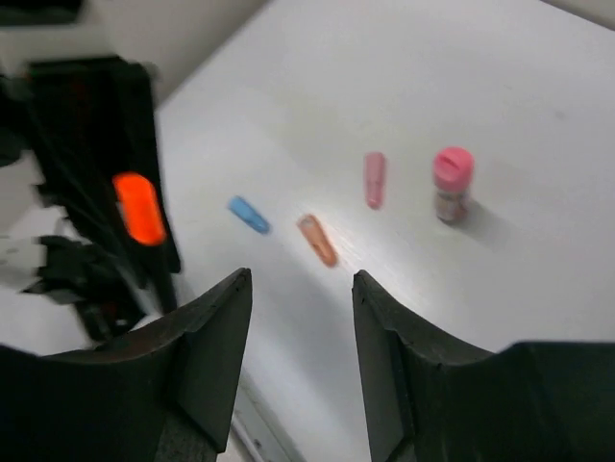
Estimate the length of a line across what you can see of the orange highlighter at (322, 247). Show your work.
Actual size ≈ 8.8 cm
Endpoints: (303, 216), (334, 266)
Apparent size = sqrt((334 - 303)^2 + (266 - 216)^2) = 59 px
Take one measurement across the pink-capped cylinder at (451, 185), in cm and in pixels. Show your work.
Actual size ≈ 3.5 cm
Endpoints: (435, 185), (469, 185)
Apparent size = 469 - 435 = 34 px
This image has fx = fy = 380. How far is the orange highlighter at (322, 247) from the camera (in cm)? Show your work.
Distance from the camera = focal length * actual size / apparent size = 380 * 8.8 / 59 = 56.7 cm
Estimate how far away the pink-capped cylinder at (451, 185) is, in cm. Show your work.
Distance from the camera = focal length * actual size / apparent size = 380 * 3.5 / 34 = 39.1 cm
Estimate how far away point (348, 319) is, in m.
0.503
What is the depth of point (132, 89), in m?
0.214
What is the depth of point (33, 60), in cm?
19.8
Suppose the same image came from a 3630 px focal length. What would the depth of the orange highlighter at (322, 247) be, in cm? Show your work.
Distance from the camera = focal length * actual size / apparent size = 3630 * 8.8 / 59 = 541.4 cm
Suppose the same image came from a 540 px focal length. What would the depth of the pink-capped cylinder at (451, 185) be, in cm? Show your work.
Distance from the camera = focal length * actual size / apparent size = 540 * 3.5 / 34 = 55.6 cm
